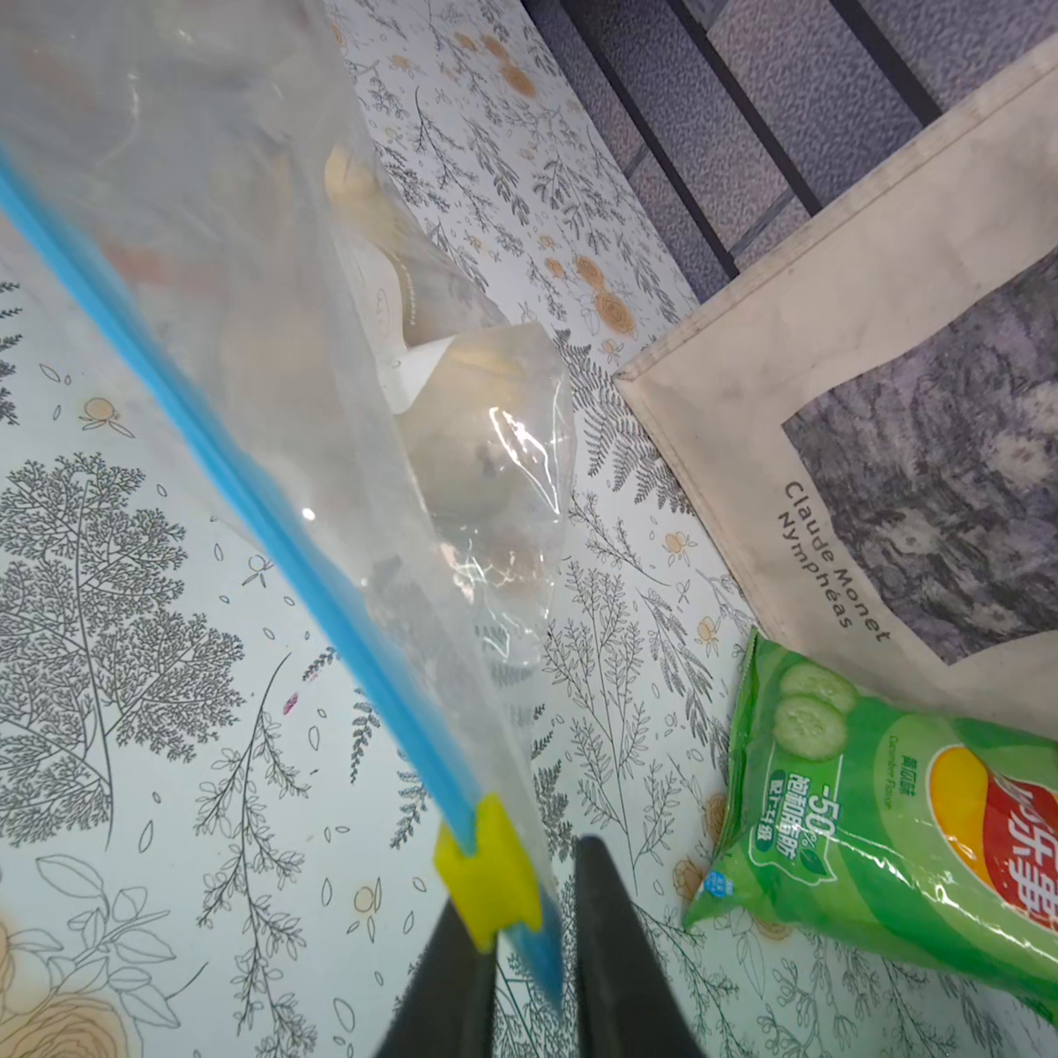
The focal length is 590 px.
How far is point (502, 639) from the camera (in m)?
0.296
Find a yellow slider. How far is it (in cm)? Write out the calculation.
Location: (490, 866)
Edges: (451, 894), (527, 856)
Size in the image = √((527 − 451)² + (894 − 856)²) = 85 px
Physical size ≈ 1.1 cm
Depth = focal length × physical size / size in the image = 590 × 1.1 / 85 = 7.6 cm
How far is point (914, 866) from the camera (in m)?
0.252
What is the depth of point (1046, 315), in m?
0.265
